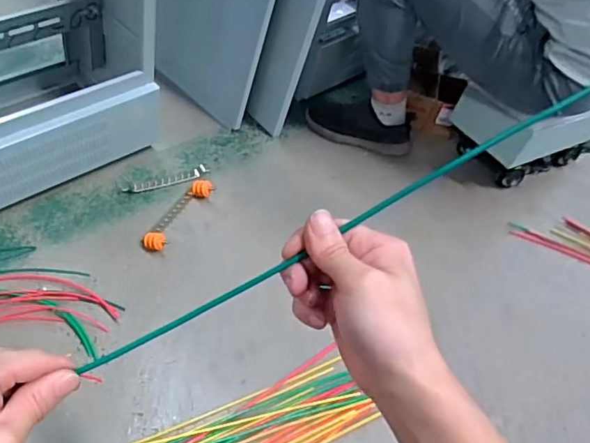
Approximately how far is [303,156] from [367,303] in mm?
1083

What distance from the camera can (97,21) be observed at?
1145mm

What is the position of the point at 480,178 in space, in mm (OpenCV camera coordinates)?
(437, -100, 1406)

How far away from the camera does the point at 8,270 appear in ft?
3.044

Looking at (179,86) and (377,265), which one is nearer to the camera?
(377,265)

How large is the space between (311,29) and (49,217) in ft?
2.326

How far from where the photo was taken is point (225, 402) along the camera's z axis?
2.875ft

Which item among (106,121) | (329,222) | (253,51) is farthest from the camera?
(253,51)

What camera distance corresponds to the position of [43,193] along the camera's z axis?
3.529ft

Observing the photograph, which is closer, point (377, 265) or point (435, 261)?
point (377, 265)

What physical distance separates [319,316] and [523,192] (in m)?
1.195

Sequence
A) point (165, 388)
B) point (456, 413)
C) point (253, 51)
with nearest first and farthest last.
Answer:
point (456, 413) < point (165, 388) < point (253, 51)

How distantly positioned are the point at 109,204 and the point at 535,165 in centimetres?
101.1

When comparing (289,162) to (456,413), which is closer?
(456,413)

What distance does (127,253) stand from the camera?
102.3cm

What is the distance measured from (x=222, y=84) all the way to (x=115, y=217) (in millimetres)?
433

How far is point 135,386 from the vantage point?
33.27 inches

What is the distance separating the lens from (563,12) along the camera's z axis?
3.555 ft

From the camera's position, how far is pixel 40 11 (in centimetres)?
105.2

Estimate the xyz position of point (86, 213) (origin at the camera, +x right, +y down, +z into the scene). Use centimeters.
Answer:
(-45.9, -1.8, 106.6)

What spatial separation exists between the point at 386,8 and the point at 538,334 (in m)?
0.704

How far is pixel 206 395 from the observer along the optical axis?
2.900ft

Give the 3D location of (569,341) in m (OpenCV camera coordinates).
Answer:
(0.512, 0.236, 1.124)
